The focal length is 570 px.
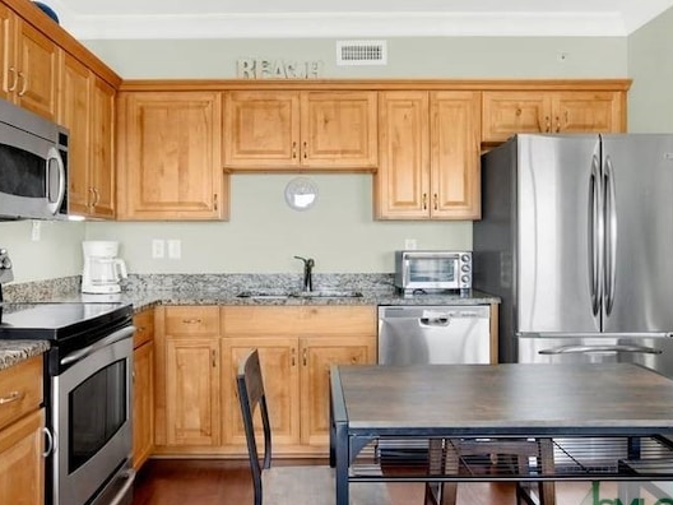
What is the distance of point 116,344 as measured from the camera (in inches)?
94.4

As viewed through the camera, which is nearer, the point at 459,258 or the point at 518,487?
the point at 518,487

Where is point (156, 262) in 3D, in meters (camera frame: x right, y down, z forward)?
(-1.21, 0.06, 3.77)

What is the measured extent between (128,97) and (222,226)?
999 mm

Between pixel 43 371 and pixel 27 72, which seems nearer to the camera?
pixel 43 371

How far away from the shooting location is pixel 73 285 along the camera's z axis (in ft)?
11.4

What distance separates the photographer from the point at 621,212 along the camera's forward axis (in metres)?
3.09

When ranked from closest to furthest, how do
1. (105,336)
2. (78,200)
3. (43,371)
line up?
(43,371)
(105,336)
(78,200)

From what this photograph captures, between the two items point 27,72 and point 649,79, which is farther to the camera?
point 649,79

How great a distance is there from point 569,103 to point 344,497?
3.04 metres

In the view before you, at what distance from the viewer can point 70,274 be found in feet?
11.4

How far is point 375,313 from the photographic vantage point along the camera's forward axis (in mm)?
3258

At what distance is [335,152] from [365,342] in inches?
46.3

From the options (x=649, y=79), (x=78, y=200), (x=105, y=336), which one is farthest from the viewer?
(x=649, y=79)

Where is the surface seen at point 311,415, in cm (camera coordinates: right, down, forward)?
(-15, 93, 329)

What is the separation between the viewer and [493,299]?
10.8 feet

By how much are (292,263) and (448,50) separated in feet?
5.75

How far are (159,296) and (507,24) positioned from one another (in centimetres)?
284

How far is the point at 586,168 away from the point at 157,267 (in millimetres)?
2669

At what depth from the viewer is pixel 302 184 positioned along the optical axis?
3817 mm

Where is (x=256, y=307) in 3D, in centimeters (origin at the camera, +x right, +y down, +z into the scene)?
(-46, 32, 325)

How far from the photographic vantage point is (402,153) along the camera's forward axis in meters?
3.57

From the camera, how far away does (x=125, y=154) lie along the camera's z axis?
3476 millimetres
